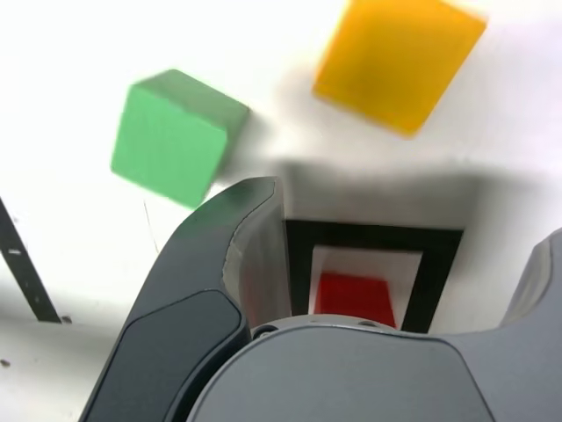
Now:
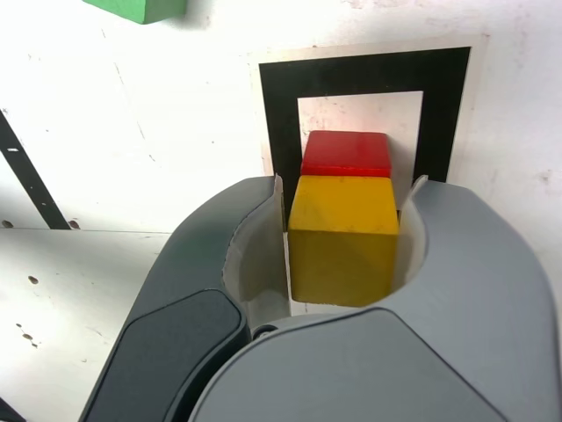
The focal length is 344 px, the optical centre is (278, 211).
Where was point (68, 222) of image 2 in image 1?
[61, 317]
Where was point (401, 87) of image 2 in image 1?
[404, 249]
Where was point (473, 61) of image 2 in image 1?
[464, 239]
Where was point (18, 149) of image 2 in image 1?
[20, 251]
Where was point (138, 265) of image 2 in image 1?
hidden
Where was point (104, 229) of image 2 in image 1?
[100, 326]
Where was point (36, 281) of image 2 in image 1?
[8, 365]
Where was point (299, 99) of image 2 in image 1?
[316, 246]
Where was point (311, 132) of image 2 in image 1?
[322, 274]
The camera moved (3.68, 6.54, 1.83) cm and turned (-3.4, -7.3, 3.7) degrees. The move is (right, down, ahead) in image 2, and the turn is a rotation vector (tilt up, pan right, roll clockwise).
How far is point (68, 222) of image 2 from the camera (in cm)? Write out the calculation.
Same point in image 1: (61, 317)
Lens distortion: small
Corrected for the turn = (61, 317) rotated by (3.4, 7.3, -3.7) degrees = (127, 300)
Shift in y = 300 - 222 = 78 px
Pixels from centre = 300 - 211 = 89 px
Depth = (focal length · move down - pixels from centre · move ahead) / shift = (344 · 6.54 - 89 · 1.83) / 78 = (2249.76 - 162.87) / 78 = 2086.89 / 78 = 26.8 cm
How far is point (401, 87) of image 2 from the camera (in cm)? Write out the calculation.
Same point in image 1: (404, 249)
Lens distortion: small
Corrected for the turn = (404, 249) rotated by (3.4, 7.3, -3.7) degrees = (457, 220)
Shift in y = 220 - 87 = 133 px
Pixels from centre = 220 - 211 = 9 px
Depth = (focal length · move down - pixels from centre · move ahead) / shift = (344 · 6.54 - 9 · 1.83) / 133 = (2249.76 - 16.47) / 133 = 2233.29 / 133 = 16.8 cm
